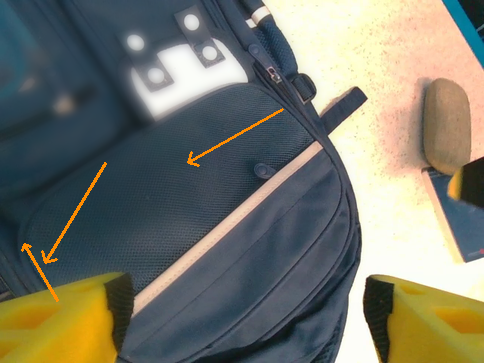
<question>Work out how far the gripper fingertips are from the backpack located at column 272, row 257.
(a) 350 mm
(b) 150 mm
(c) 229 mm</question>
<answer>b</answer>
